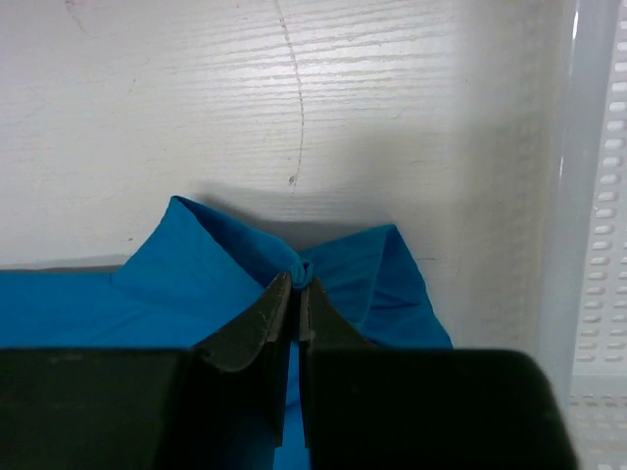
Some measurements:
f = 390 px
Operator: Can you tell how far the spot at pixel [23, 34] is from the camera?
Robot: 231 mm
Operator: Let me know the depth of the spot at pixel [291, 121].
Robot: 224 mm
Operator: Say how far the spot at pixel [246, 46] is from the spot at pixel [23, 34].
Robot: 140 mm
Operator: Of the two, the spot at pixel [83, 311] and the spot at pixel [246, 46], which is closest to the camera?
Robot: The spot at pixel [246, 46]
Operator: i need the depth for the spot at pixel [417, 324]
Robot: 239 mm
